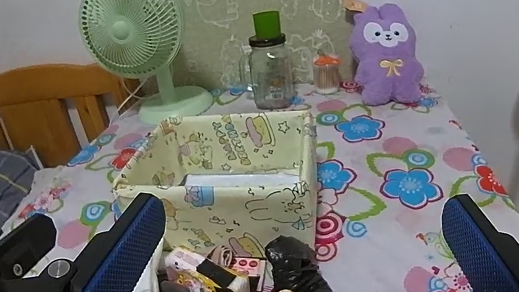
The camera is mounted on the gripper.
> Please tell me the depth of the yellow cartoon-print fabric box as seen from the camera. In centimeters, please. A rough figure will do. Number only.
42
> Width of the purple plush rabbit please. In centimeters, please. A rough figure will do. Number only.
12
> which one closer to camera, the black plastic bag at (x=294, y=265) or the purple plush rabbit?
black plastic bag
> Give an estimate of the distance between the yellow cartoon-print fabric box at (x=267, y=144) and the purple plush rabbit at (x=382, y=39). In centimeters, please. A rough figure will do. Number only.
34
